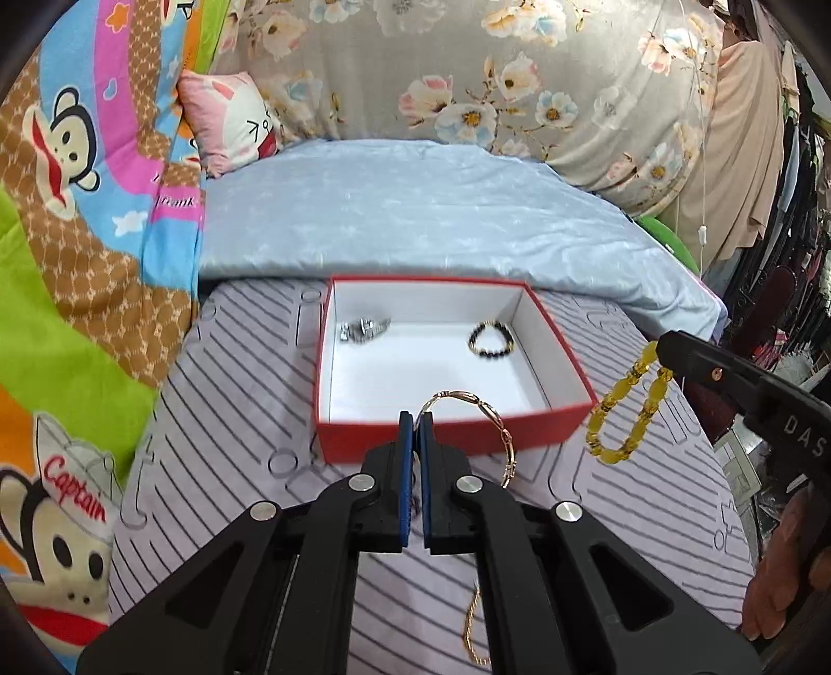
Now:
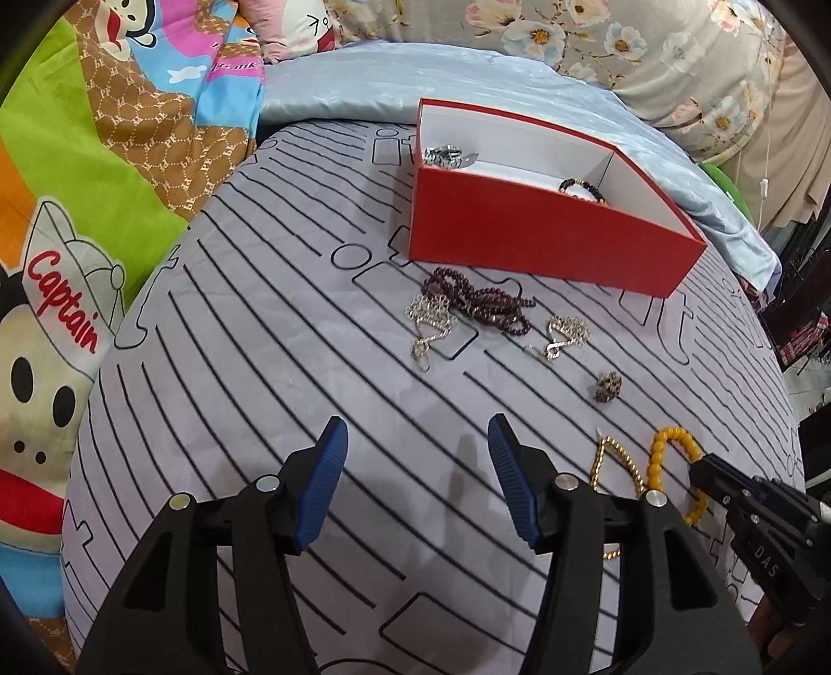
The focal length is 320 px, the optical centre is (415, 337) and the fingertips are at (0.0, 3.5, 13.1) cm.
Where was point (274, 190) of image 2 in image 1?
[217, 385]
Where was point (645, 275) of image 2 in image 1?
[539, 434]
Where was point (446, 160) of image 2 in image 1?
[359, 333]
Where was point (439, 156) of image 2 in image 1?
[352, 331]
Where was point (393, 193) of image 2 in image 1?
[313, 386]
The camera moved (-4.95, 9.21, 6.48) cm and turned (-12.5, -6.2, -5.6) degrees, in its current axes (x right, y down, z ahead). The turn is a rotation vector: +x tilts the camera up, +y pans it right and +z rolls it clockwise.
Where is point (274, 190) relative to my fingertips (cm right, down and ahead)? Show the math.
Match in image 1: (217, 385)
Lens distortion: too large to triangulate
Depth by eye ~ 23.3 cm
Right of the camera ~ -12.0 cm
Down from the camera ~ -12.5 cm
Offset = (right, down, depth) - fingertips = (-12.0, -12.5, 23.3) - (0.0, 3.5, 13.1) = (-12.0, -16.0, 10.2) cm
Between the fingers? no
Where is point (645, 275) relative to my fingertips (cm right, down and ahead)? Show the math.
Match in image 1: (539, 434)
Lens distortion: too large to triangulate
Depth by eye ~ 19.5 cm
Right of the camera ~ 17.6 cm
Down from the camera ~ -4.8 cm
Offset = (right, down, depth) - fingertips = (17.6, -4.8, 19.5) - (0.0, 3.5, 13.1) = (17.6, -8.3, 6.4) cm
Between the fingers? no
